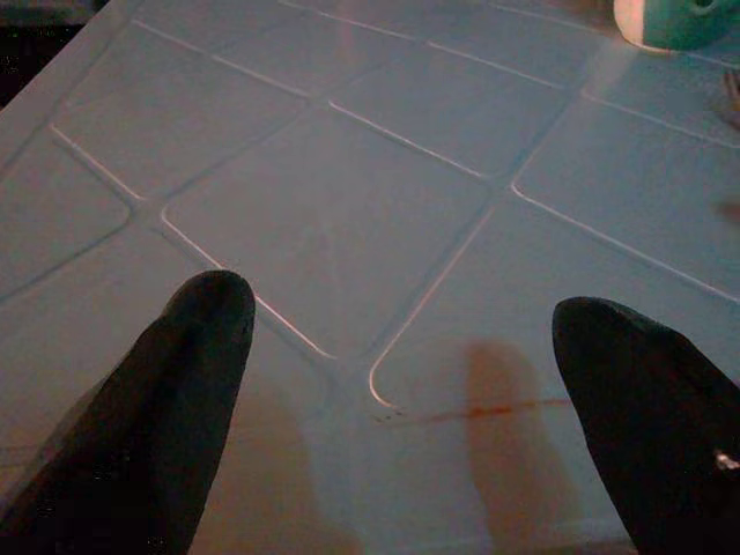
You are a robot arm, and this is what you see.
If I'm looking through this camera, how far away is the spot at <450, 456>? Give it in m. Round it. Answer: Depth: 0.11 m.
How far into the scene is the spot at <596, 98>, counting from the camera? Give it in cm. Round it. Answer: Its depth is about 25 cm.
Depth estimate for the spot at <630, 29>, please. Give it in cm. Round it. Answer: About 29 cm from the camera.
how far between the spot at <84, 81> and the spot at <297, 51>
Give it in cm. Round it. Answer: About 12 cm.
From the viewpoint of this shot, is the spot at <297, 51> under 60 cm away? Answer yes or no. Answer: Yes
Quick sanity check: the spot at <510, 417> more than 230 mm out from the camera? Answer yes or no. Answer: No
